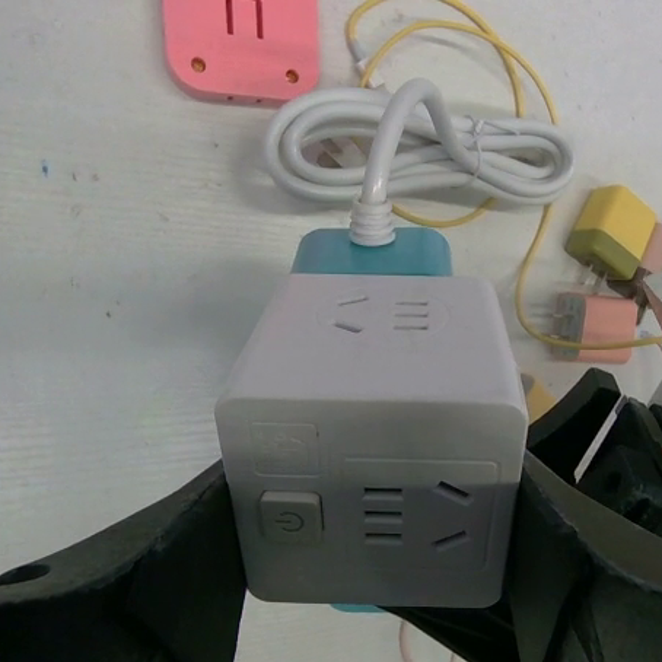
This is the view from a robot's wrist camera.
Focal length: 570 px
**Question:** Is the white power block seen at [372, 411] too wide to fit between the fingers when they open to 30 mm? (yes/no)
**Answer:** yes

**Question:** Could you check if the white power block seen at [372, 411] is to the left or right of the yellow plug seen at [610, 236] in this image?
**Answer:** left

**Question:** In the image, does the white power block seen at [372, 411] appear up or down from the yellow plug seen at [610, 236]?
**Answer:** down

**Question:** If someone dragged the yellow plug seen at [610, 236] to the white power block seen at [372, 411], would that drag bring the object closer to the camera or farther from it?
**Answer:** closer

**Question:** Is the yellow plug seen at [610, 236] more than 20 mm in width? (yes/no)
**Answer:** yes

